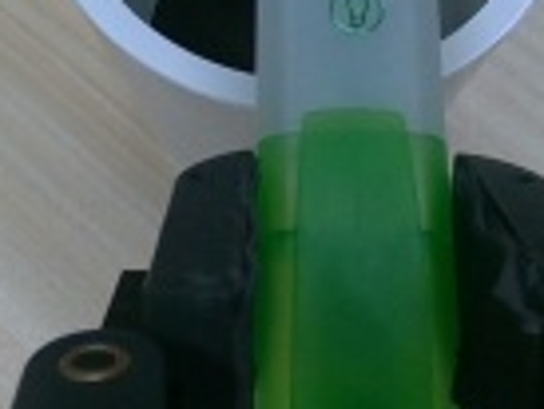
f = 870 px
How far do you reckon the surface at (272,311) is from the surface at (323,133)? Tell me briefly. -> Just about 0.8 in.
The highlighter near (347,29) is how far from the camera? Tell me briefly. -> The depth is 4.0 in.
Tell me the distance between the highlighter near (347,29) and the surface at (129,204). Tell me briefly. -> It comes to 5.1 in.
